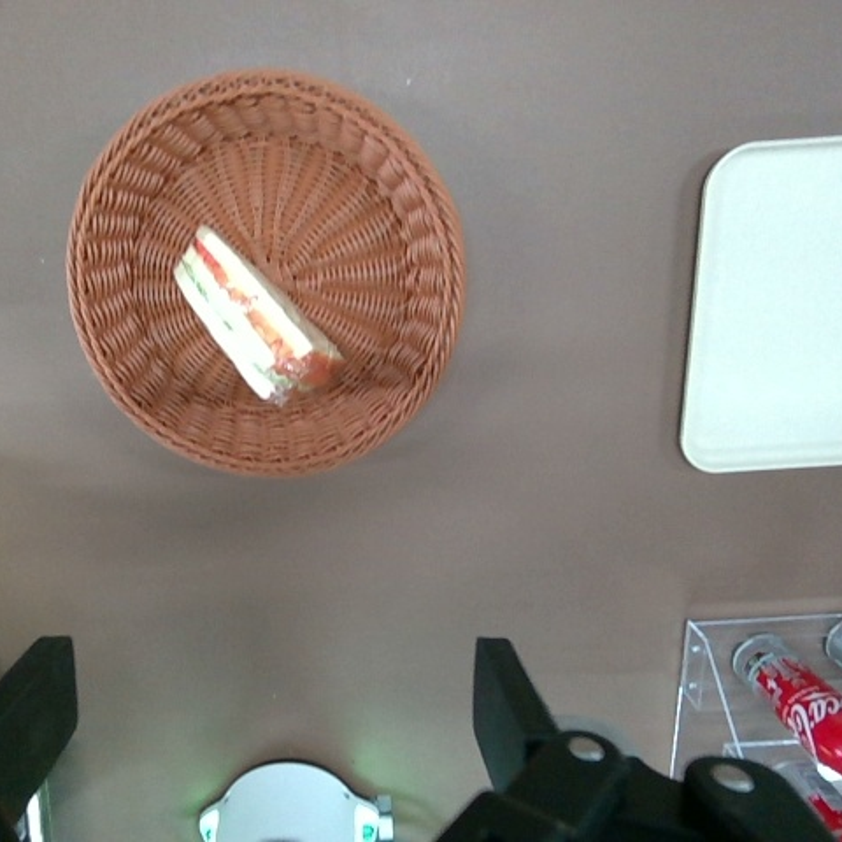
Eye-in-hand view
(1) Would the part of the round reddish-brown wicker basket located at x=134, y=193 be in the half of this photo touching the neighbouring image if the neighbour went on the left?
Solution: yes
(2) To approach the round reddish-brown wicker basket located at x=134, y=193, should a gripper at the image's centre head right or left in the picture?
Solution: left
